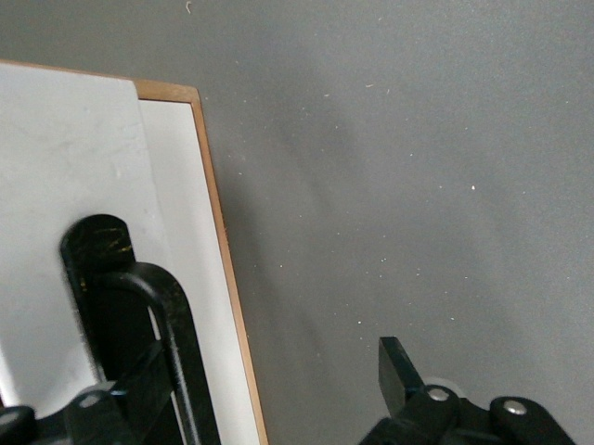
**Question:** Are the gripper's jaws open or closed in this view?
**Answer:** The gripper is open, with its jaws spread apart.

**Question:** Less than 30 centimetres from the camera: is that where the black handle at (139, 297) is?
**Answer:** yes

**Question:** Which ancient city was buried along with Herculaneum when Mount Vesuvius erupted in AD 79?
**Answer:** Pompeii

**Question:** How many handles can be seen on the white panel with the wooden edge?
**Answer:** Just one

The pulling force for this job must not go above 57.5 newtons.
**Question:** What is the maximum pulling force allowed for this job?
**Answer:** The maximum pulling force allowed is 57.5 newtons.

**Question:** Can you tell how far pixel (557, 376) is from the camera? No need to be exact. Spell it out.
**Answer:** twenty-four centimetres

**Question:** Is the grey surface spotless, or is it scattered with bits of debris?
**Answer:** It is scattered with small pale specks of debris.

